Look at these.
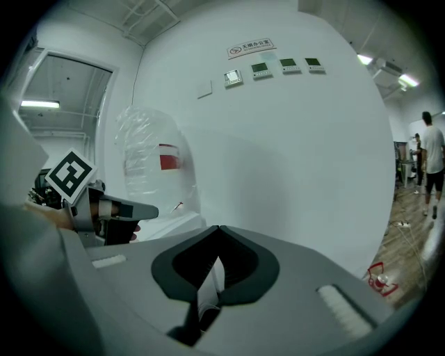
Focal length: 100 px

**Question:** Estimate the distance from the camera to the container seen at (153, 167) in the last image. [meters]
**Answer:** 0.325 m

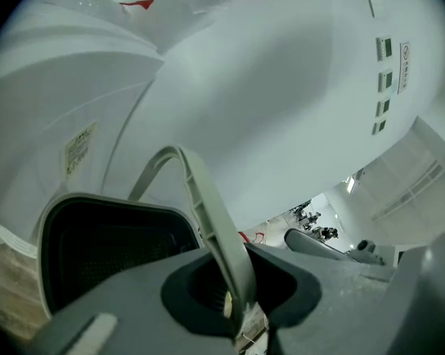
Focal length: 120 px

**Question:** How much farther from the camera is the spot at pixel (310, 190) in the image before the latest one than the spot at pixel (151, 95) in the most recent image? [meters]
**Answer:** 0.090 m

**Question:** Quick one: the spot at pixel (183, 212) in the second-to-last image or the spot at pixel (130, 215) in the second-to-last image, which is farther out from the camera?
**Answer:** the spot at pixel (183, 212) in the second-to-last image

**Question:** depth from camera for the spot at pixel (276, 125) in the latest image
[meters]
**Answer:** 0.308 m

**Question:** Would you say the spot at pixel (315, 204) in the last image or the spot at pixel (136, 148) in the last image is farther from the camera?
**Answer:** the spot at pixel (315, 204) in the last image

